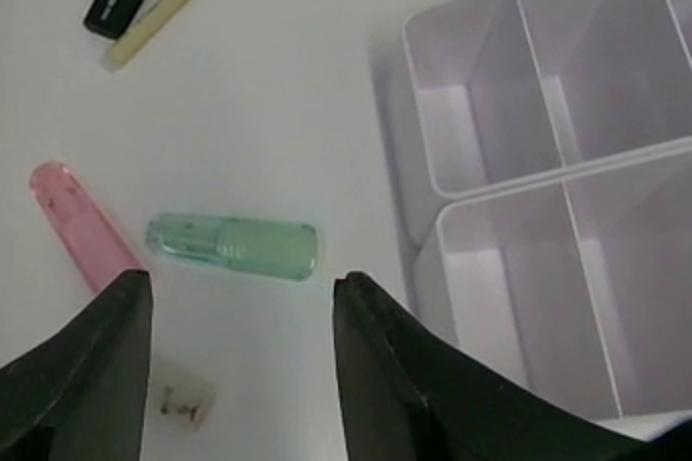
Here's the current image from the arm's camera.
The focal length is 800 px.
If the dirty white eraser were slid sideways to the farther side edge of the photo, which edge would it reach, left or right?
right

Would you be wrong to say the dirty white eraser is in neither the centre nor the right of the picture?
no

